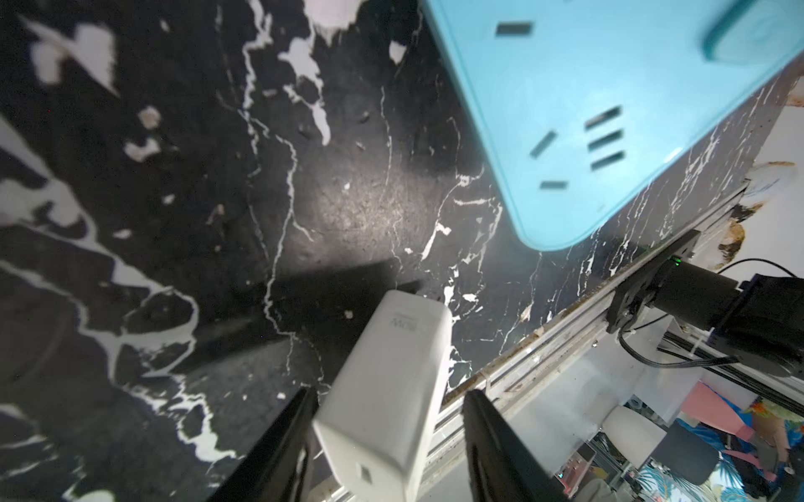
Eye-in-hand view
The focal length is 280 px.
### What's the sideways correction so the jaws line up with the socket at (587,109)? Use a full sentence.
The side-to-side move that centers the gripper on the socket at (587,109) is 4.9 cm to the right.

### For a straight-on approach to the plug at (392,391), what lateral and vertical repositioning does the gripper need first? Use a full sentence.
Aiming the tool tip at the plug at (392,391) without moving forward requires 0.0 cm to the left and 0.7 cm up.

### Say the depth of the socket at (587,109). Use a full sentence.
From where the picture was taken, the socket at (587,109) is about 7.0 cm away.

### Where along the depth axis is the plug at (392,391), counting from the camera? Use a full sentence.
The distance between the lens and the plug at (392,391) is 9.1 cm.

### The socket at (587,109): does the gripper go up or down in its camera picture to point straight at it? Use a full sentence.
In the gripper's camera frame, the direction toward the socket at (587,109) is up.

